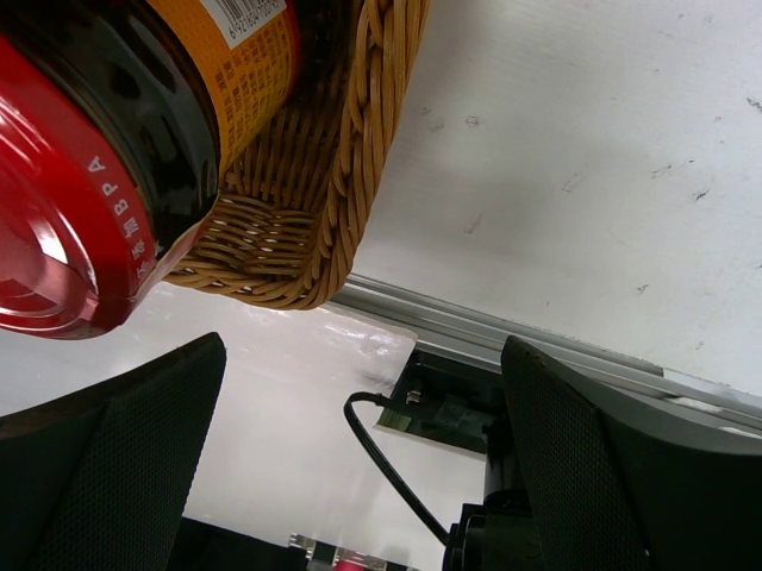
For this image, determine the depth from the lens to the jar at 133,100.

71 mm

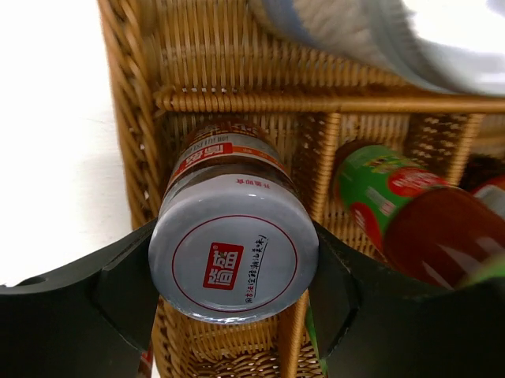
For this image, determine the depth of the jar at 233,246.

107 mm

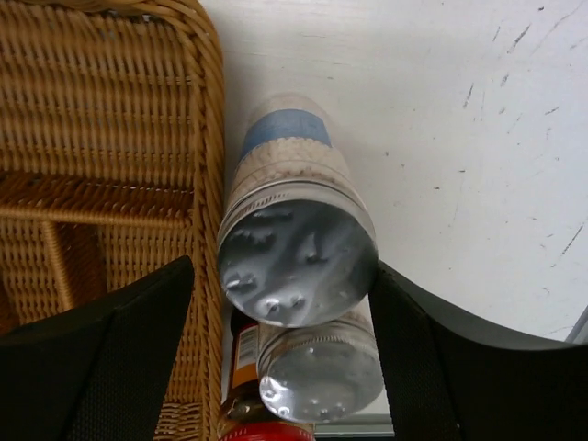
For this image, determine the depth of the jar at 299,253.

120 mm

